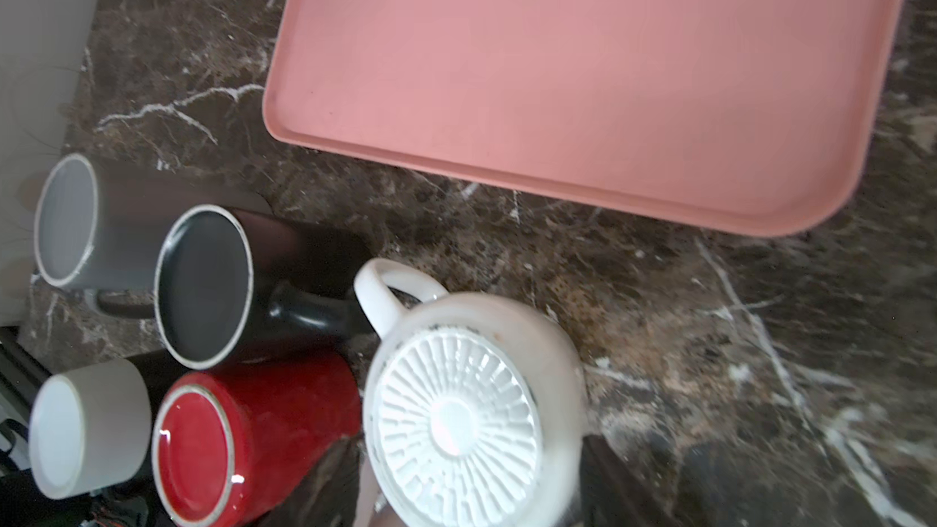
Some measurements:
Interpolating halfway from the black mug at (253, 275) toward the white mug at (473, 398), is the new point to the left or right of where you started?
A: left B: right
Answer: B
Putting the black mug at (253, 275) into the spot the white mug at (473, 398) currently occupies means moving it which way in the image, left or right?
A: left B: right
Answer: B
